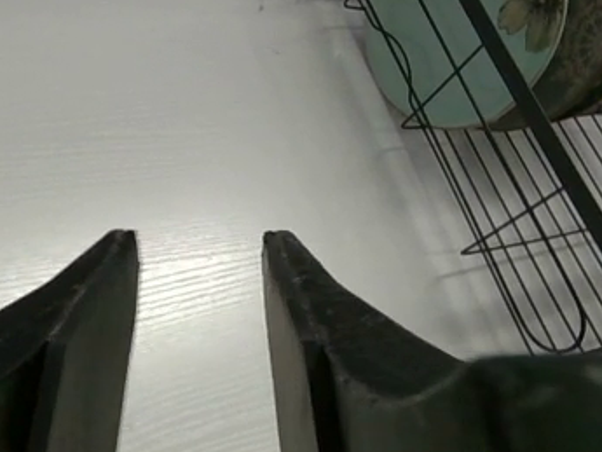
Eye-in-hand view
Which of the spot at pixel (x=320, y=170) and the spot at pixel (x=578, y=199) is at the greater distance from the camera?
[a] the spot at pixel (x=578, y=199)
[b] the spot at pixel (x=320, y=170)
b
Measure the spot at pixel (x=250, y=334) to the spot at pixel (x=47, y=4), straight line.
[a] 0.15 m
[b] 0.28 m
b
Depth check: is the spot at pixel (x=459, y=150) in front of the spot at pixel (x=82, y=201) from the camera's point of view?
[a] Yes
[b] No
b
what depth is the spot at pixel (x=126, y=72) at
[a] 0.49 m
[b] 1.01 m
a
